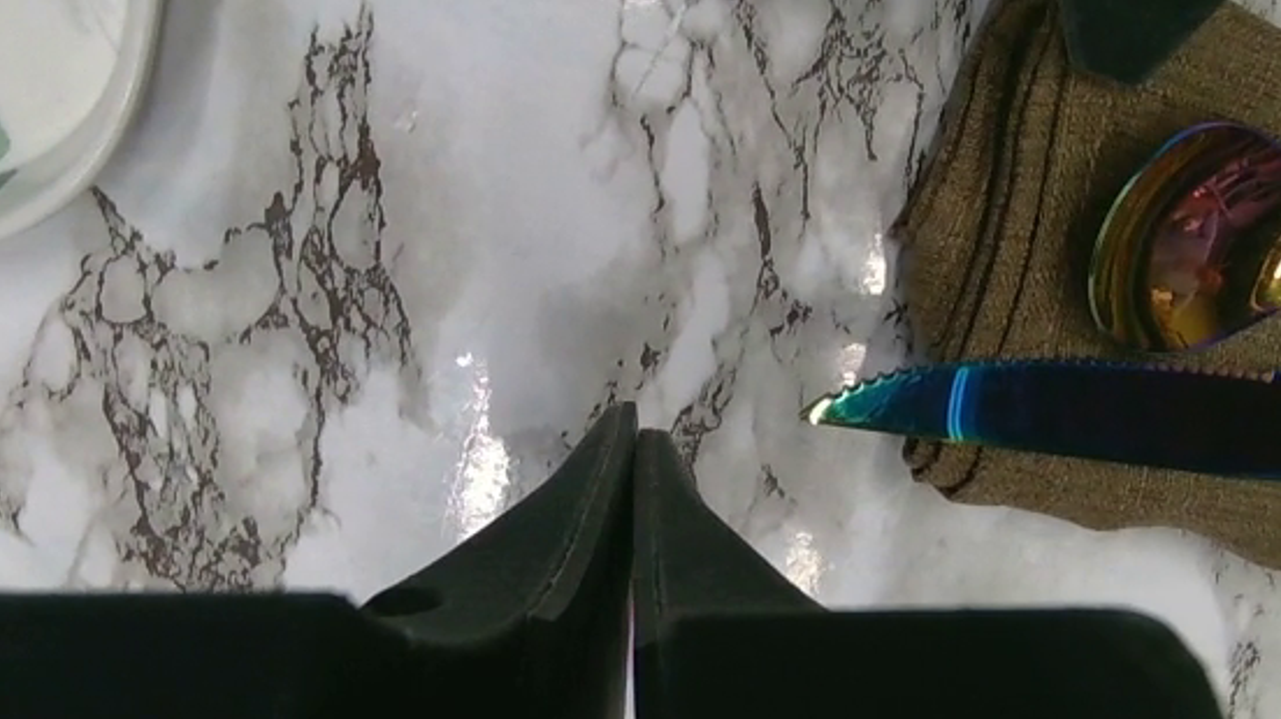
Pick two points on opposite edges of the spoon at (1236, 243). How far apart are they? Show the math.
True size ≈ 3.3 cm
Endpoints: (1220, 124), (1248, 326)
Size in the image = √((1248 - 1220)² + (326 - 124)²) = 204 px
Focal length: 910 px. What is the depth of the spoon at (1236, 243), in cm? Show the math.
Depth = focal length × true size / size in the image = 910 × 3.3 / 204 = 14.7 cm
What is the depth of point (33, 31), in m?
0.146
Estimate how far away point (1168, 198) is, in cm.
14.1
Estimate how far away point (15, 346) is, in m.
0.164
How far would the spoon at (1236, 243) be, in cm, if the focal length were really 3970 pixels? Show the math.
Depth = focal length × true size / size in the image = 3970 × 3.3 / 204 = 64.2 cm
